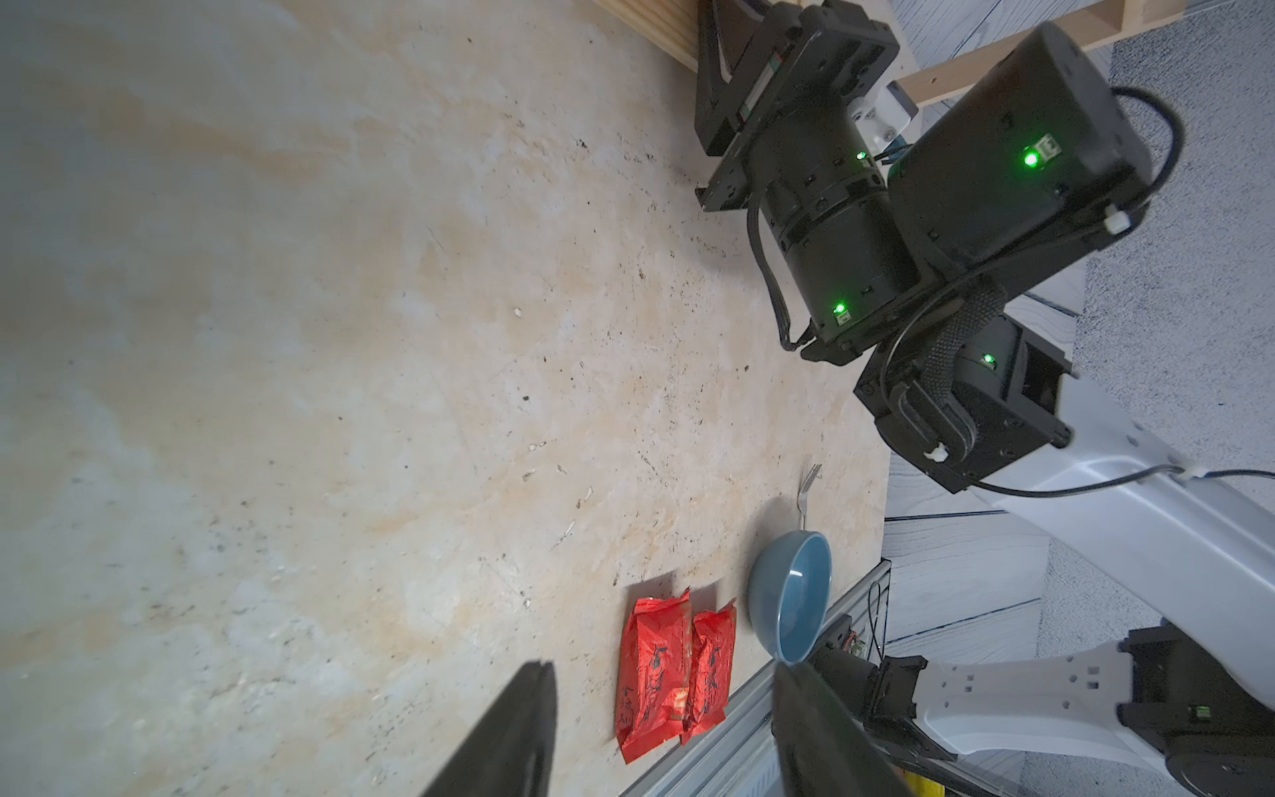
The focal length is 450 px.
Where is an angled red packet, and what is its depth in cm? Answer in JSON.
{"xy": [653, 690], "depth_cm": 29.6}
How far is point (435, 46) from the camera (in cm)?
18.1
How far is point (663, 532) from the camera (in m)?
0.318
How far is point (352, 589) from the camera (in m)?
0.178
